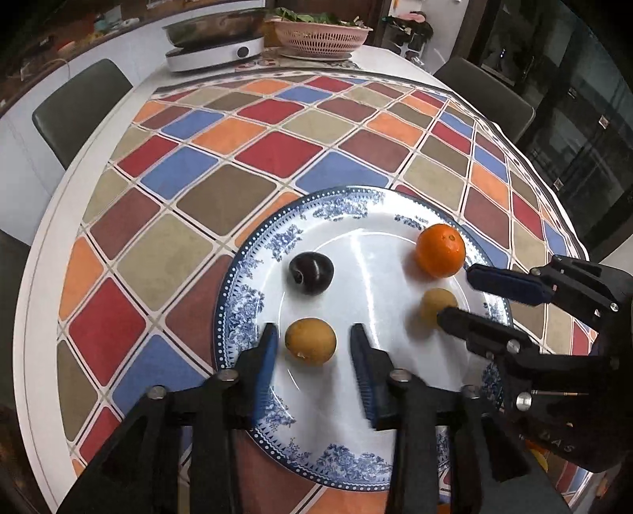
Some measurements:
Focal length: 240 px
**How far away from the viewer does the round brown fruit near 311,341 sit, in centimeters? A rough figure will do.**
About 11 centimeters.

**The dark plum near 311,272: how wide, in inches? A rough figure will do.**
About 1 inch.

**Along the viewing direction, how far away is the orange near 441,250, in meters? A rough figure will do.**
About 0.15 meters.

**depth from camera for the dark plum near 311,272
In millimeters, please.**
About 142 millimeters.

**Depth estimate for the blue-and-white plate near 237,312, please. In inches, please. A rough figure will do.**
About 5 inches.

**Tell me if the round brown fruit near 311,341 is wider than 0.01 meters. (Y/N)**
Y.

